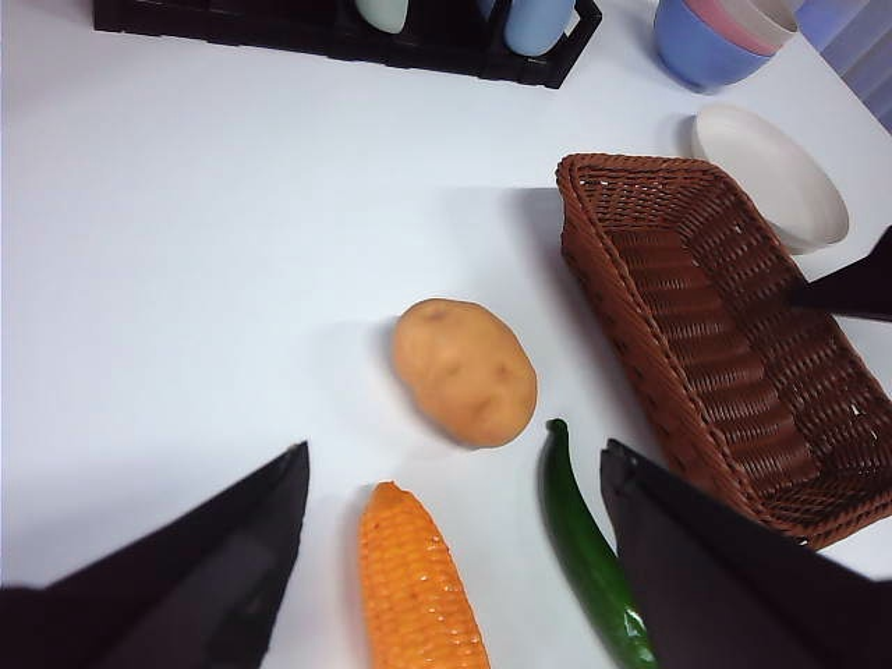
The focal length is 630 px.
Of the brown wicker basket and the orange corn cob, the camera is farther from the brown wicker basket.
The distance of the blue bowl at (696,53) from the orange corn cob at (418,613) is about 27 inches.
